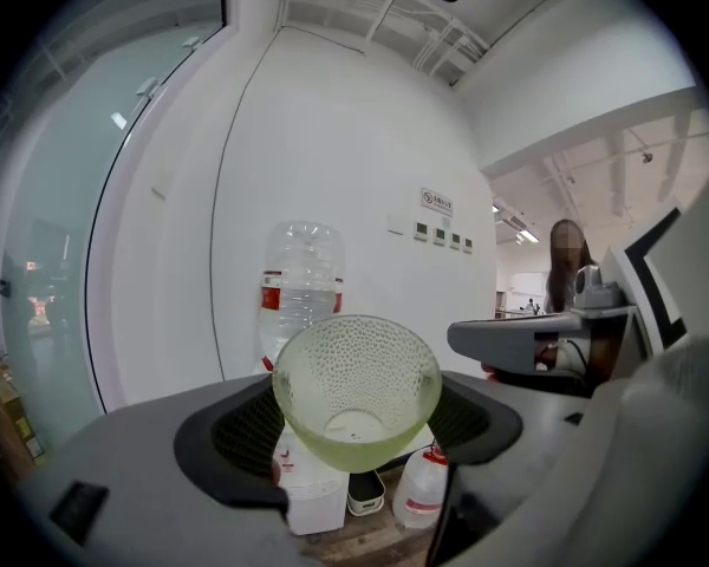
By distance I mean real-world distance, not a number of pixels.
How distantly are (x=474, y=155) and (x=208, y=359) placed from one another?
2.18 meters

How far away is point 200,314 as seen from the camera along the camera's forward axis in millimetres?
543

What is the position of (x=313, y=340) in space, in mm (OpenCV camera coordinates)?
(-24, 34, 101)

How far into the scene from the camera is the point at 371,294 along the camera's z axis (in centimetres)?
79.1

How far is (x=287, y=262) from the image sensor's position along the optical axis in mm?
456

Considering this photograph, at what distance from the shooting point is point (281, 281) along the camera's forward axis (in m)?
0.45

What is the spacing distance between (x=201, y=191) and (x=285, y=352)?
83.0cm

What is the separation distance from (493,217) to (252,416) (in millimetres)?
1717

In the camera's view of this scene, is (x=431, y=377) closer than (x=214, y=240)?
Yes

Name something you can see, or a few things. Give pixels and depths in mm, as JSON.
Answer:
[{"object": "cup", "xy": [356, 386], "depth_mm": 109}]

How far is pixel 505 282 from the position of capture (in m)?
4.49

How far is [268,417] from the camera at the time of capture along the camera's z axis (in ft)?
0.24

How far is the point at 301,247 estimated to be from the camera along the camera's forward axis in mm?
469

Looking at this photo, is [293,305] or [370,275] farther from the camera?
[370,275]

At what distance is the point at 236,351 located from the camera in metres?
0.59

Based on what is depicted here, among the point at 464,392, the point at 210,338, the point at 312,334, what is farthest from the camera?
the point at 210,338

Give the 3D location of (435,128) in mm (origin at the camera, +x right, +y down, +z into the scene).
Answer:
(591, -1140, 989)

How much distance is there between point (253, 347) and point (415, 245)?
2.868 ft
